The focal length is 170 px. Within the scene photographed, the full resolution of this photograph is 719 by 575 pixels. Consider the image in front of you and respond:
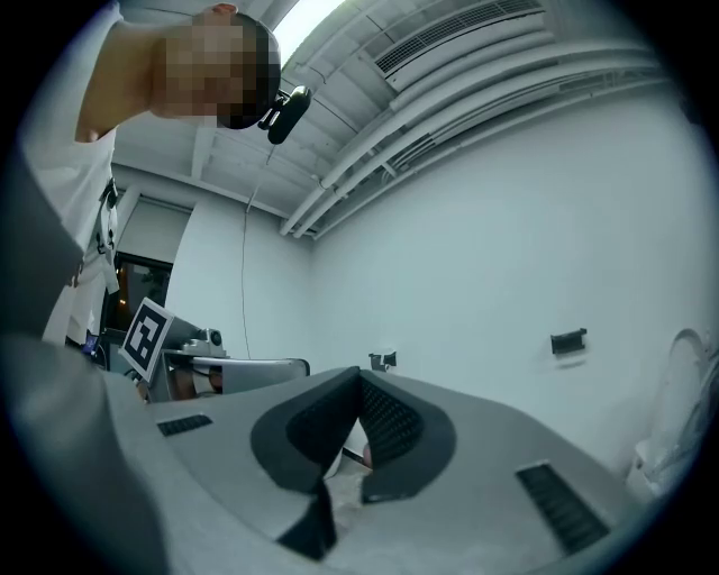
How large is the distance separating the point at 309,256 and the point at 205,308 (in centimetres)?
137.9

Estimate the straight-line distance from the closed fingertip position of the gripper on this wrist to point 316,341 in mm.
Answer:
1884

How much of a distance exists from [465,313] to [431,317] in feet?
0.70

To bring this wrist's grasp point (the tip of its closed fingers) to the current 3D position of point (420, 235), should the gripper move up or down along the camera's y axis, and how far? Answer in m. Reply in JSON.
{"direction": "up", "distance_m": 0.394}

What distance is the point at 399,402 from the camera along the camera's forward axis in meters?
0.07

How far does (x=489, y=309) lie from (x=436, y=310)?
12.48 inches

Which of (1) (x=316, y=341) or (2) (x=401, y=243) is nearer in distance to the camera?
(2) (x=401, y=243)

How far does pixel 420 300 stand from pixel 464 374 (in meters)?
0.54

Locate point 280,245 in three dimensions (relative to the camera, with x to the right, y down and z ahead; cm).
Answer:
(-100.7, -43.6, 195.7)

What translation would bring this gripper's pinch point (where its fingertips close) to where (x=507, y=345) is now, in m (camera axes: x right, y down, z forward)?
(0.774, 0.289, 0.588)

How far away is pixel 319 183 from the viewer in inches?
55.06

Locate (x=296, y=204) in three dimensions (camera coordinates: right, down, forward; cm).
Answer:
(-85.4, -98.8, 202.1)

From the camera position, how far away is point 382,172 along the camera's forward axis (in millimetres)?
1681

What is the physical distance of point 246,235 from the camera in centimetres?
166.9

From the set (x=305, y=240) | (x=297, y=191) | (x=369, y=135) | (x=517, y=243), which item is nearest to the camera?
(x=517, y=243)

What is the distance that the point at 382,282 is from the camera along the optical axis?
4.468ft

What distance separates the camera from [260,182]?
1.51 metres

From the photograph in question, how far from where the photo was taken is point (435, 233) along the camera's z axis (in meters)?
1.13

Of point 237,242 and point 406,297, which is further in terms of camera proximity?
point 237,242

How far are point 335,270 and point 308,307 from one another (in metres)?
0.58

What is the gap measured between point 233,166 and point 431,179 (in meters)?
2.01

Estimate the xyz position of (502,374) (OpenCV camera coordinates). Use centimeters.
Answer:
(74.4, 49.7, 66.8)

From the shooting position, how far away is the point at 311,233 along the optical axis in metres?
2.19

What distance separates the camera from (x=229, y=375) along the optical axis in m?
0.10

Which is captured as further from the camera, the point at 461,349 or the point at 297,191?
the point at 297,191

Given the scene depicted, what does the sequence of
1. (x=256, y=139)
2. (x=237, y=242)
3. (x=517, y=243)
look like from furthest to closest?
(x=237, y=242), (x=256, y=139), (x=517, y=243)

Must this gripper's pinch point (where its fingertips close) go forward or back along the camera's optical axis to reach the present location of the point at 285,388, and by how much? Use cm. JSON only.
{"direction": "back", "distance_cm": 3.5}
